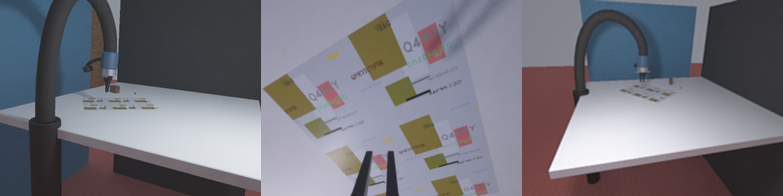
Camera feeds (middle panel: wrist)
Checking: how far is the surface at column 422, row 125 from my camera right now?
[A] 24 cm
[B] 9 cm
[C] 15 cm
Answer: C
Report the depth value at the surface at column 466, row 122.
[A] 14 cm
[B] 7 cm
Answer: A
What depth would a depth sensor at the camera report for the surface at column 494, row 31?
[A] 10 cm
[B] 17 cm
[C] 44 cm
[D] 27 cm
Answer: A
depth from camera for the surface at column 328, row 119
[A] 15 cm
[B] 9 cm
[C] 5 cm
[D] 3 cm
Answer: A
